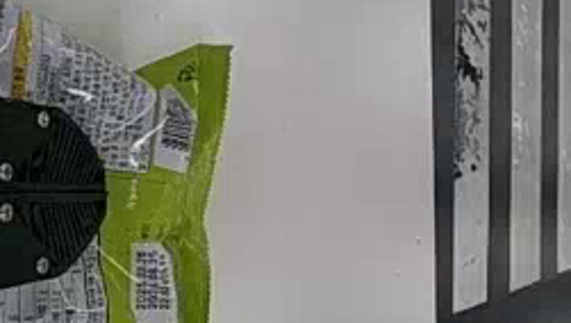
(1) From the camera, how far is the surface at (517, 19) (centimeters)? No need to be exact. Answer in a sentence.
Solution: From where the picture was taken, the surface at (517, 19) is about 296 cm away.
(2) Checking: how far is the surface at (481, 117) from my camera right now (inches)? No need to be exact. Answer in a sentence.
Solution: The depth of the surface at (481, 117) is 100 in.
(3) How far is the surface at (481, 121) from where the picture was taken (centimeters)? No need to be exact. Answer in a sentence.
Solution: The camera is separated from the surface at (481, 121) by 254 cm.
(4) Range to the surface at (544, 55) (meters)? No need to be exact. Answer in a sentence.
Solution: Looking through the camera, the surface at (544, 55) is about 3.34 m away.
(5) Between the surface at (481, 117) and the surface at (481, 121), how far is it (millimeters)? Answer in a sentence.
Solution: The actual distance between the surface at (481, 121) and the surface at (481, 117) is close to 23 mm.
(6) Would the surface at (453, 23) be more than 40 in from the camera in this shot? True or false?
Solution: true
